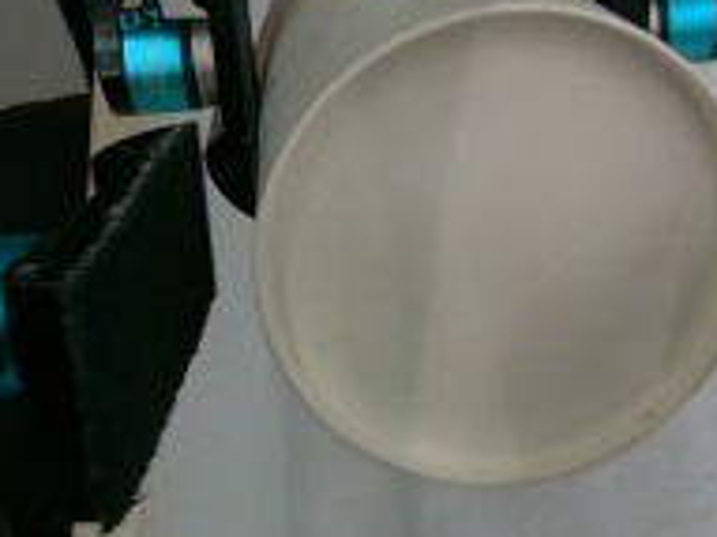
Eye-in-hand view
In camera coordinates, the point at x=467, y=167 has a depth of 0.078 metres.
Of the point at x=347, y=505 and the point at x=519, y=174, the more distant from the viewpoint is the point at x=347, y=505.
Measured point to point, the point at x=103, y=354 and the point at x=260, y=369 are 0.101 metres apart.
The point at x=459, y=99 lies at roughly 0.076 metres from the camera.
Looking through the camera, the point at x=103, y=354 is about 0.078 metres away.
